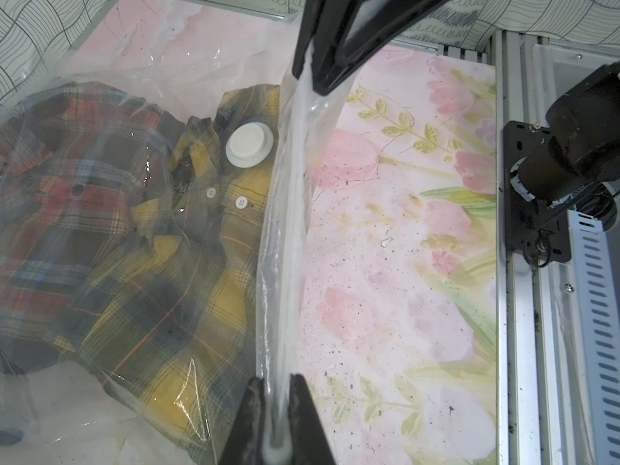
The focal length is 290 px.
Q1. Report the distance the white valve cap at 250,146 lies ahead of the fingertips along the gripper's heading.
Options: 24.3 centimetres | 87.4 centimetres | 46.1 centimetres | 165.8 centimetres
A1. 24.3 centimetres

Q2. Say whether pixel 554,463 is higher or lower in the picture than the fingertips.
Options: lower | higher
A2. lower

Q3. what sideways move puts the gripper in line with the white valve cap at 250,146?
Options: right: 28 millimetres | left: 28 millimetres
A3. left: 28 millimetres

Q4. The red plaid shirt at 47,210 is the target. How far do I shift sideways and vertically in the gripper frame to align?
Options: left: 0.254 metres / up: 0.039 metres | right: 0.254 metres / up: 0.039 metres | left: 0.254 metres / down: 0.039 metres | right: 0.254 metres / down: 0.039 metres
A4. left: 0.254 metres / down: 0.039 metres

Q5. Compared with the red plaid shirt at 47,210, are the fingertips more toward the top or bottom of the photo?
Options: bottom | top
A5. bottom

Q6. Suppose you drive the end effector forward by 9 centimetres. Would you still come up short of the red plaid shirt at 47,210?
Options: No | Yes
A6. Yes

